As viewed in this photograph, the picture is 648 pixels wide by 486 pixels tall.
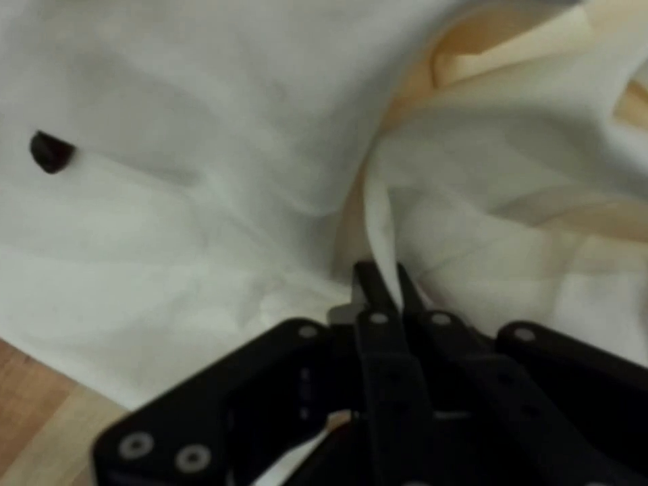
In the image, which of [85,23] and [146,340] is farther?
[146,340]

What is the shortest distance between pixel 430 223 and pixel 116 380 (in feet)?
0.47

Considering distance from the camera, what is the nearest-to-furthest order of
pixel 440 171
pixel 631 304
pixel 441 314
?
pixel 441 314 < pixel 440 171 < pixel 631 304

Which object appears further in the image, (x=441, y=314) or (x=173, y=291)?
(x=173, y=291)

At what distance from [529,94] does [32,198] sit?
18.8 cm

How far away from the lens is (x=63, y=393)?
199mm

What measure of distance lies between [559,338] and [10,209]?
19.7cm

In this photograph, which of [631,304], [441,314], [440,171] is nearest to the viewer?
[441,314]

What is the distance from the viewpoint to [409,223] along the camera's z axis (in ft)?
0.63

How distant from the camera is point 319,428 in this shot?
0.396 ft

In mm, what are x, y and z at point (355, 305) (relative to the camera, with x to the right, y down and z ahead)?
(9, 19, 151)

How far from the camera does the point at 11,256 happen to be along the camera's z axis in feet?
0.64

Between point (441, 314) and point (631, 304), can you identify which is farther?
point (631, 304)

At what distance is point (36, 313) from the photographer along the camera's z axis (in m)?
0.20

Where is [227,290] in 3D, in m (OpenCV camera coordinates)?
(-0.041, 0.020, 0.207)

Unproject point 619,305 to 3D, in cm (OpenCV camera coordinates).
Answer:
(11.9, 2.5, 20.7)

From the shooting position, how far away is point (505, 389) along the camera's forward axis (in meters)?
0.10

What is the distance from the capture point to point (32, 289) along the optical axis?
7.76 inches

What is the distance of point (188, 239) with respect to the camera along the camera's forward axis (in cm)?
20.1

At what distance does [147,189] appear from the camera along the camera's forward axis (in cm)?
19.3

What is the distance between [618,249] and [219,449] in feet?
0.61

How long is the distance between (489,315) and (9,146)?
0.20 metres
